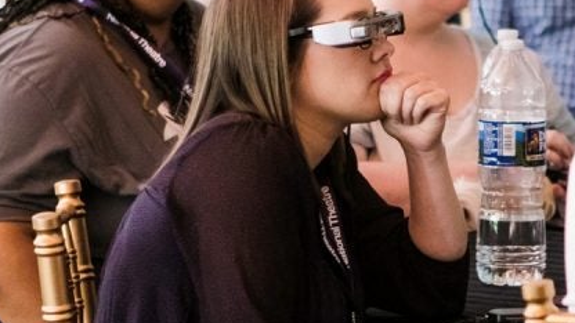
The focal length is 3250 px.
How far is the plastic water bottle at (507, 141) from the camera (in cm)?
515.6
